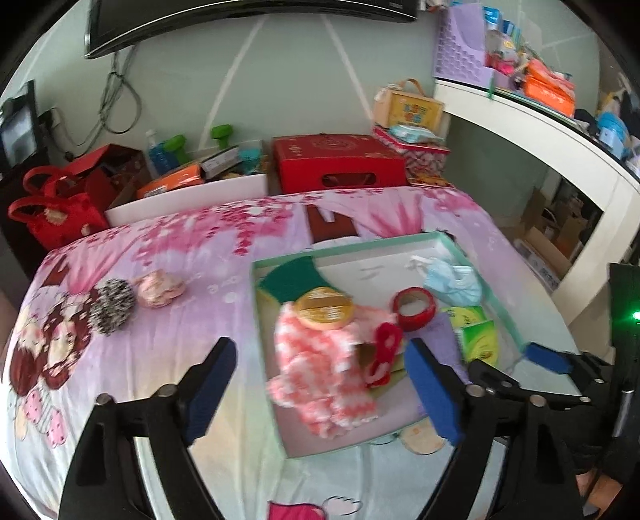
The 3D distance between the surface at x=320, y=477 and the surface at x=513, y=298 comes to 0.370 m.
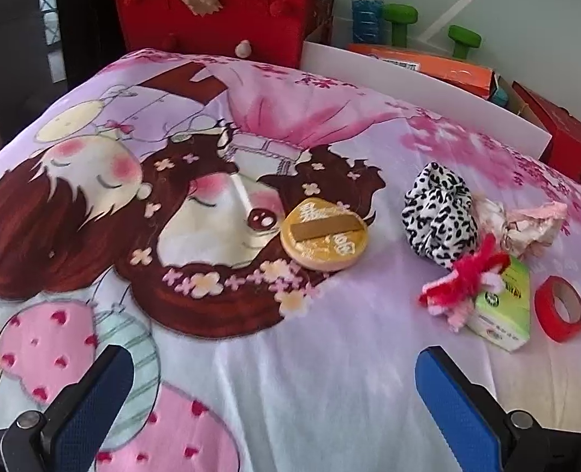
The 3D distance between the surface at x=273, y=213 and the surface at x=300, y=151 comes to 0.080 m.
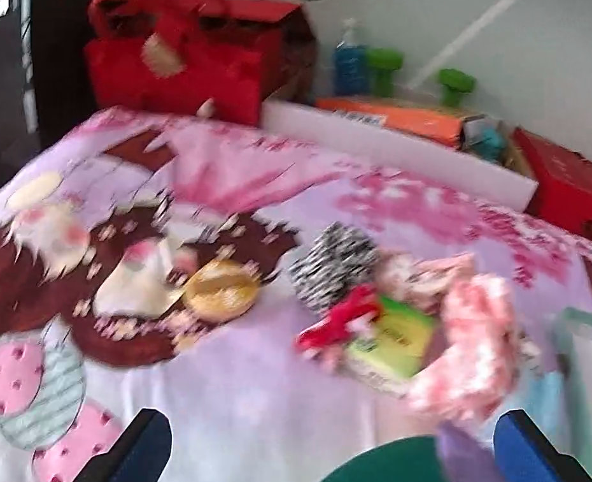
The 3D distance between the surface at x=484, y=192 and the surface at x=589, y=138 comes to 0.450 m.
